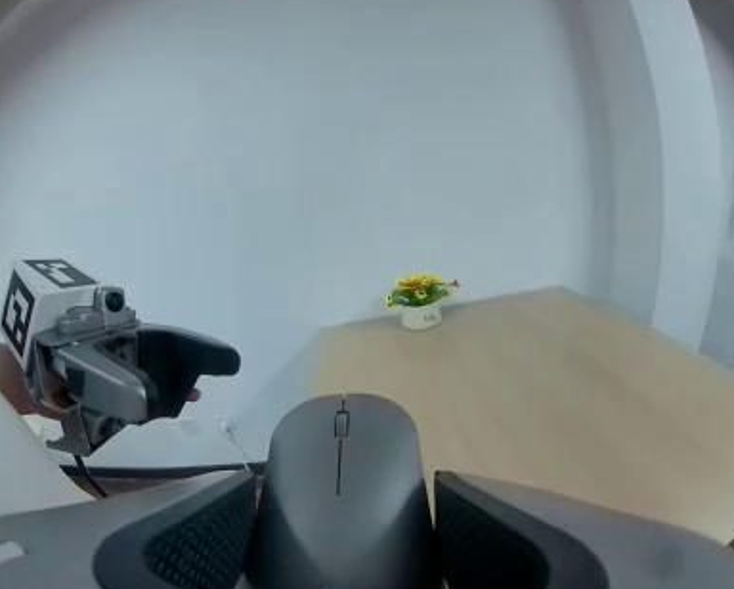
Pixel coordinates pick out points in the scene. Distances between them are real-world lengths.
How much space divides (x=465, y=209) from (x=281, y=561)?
1066 mm

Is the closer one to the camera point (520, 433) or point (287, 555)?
point (287, 555)

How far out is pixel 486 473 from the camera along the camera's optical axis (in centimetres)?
36.6

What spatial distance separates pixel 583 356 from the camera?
0.599 metres

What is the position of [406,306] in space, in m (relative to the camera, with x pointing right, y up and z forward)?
(0.125, -0.038, 0.914)

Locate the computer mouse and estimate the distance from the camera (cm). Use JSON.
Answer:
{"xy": [346, 542], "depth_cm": 6.3}

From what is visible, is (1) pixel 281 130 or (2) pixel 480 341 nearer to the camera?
(2) pixel 480 341

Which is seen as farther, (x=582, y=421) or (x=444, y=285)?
(x=444, y=285)

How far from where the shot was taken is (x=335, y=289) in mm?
1027

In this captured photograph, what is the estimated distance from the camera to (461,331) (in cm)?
84.7

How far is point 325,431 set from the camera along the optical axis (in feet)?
0.303

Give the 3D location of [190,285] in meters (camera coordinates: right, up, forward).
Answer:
(-0.660, 0.047, 0.979)

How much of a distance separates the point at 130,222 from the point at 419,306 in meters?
1.099

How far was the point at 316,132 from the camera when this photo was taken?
2.935ft

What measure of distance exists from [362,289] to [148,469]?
153.5 cm

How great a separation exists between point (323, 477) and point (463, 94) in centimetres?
115.5

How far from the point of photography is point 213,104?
2.743 feet

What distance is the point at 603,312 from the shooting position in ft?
2.626
